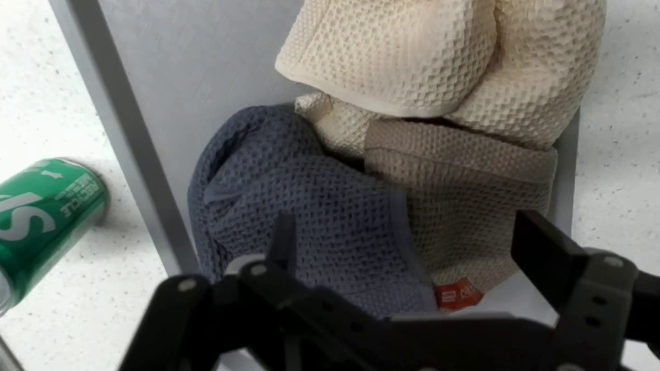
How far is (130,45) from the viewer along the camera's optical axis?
0.255 metres

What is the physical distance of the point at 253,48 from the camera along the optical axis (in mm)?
258

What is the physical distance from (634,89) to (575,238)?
0.119 metres

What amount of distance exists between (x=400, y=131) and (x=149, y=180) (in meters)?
0.182

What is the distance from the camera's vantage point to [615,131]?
0.287 metres

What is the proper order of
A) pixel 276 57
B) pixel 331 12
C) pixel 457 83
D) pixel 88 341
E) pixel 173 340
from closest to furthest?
pixel 173 340 → pixel 457 83 → pixel 331 12 → pixel 276 57 → pixel 88 341

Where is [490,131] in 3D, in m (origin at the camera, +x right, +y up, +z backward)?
(0.080, 0.027, -0.202)

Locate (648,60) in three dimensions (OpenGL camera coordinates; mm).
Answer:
(210, 82, -266)

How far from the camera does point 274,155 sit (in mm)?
216

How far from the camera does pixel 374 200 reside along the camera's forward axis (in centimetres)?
19.4

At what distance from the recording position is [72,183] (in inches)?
10.50

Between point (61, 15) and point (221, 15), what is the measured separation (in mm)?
90

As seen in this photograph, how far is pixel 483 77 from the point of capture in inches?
7.76

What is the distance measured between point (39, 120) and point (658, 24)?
1.356ft

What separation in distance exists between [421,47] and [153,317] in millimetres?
159

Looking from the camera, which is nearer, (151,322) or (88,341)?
(151,322)

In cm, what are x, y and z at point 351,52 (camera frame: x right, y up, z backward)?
(1.1, 6.9, -21.0)

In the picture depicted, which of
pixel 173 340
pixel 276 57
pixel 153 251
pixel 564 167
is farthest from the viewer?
pixel 153 251

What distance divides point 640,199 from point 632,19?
0.448 feet

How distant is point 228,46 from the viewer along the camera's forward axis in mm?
257

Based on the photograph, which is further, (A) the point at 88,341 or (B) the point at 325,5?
(A) the point at 88,341

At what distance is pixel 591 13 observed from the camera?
170 millimetres

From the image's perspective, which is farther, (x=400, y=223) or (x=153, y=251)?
(x=153, y=251)
